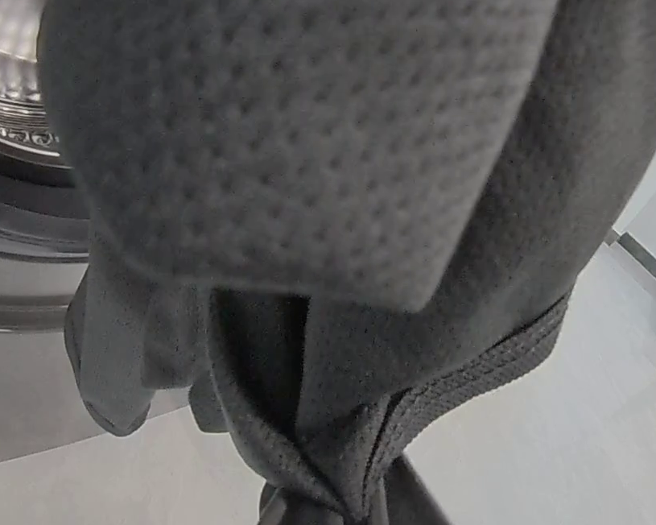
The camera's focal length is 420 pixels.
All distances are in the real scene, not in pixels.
The point at 621,509 is how far from the point at 645,335? Roughly is fine. Write numbers in words. One hundred one centimetres
The point at 574,429 is how far from the point at 609,296? Roughly is fine. Write numbers in words. Ninety-seven centimetres
The point at 635,406 is how far from the point at 514,407? Roughly is fine. Write numbers in words. Fifty-four centimetres
Could you estimate how far the point at 629,366 is from the camera? Roughly is fine. Write numbers in words. One hundred fourteen centimetres
Work out how far the point at 514,407 is from the camera's viewpoint. Roughly is fine. Write numbers in words. Seventy-eight centimetres
Tell me the distance from the viewpoint to the point at 574,429. Roughly is fine. Write numbers in words. Eighty centimetres
